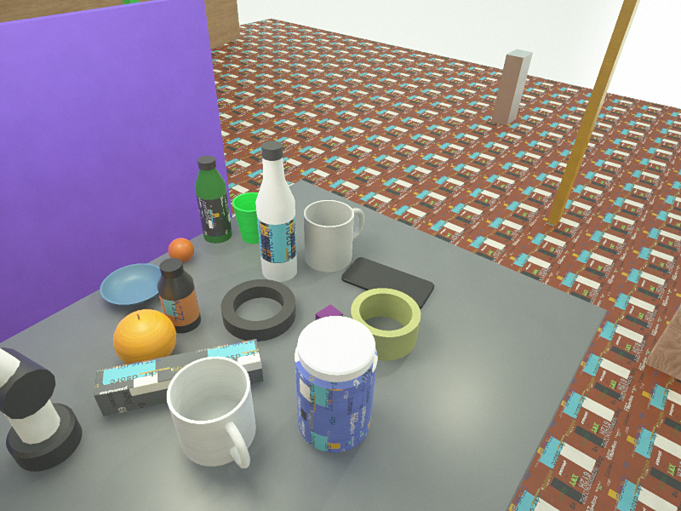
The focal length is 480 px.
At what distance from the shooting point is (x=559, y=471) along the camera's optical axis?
1.45 m

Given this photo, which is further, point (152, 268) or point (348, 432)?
point (152, 268)

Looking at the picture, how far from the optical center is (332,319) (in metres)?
0.53

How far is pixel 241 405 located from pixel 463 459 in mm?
266

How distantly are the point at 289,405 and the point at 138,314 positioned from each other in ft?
0.75

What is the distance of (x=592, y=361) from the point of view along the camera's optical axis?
70.57 inches

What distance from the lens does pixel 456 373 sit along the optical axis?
0.66 meters

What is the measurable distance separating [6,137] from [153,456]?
0.63 m

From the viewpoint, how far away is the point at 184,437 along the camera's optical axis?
0.52 meters

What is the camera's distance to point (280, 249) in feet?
2.50

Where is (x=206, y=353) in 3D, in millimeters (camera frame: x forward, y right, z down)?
(620, -173, 127)

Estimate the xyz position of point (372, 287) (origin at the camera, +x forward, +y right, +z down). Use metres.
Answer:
(0.785, 0.052, 0.052)

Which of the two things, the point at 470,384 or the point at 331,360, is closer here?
the point at 331,360

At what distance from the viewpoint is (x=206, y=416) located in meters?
0.59

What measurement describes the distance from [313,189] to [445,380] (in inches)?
21.51

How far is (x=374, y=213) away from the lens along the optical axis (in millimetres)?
979

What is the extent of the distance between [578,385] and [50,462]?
1.67m

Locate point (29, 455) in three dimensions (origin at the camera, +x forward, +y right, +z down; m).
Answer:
(0.515, -0.334, 0.214)

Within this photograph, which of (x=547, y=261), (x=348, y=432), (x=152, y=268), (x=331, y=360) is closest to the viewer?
(x=331, y=360)

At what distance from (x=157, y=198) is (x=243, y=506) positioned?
0.81 meters

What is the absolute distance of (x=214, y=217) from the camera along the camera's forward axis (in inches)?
33.41

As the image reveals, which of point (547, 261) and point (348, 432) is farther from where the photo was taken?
point (547, 261)

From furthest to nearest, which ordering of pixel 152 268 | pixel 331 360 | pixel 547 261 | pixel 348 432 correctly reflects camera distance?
pixel 547 261 > pixel 152 268 > pixel 348 432 > pixel 331 360
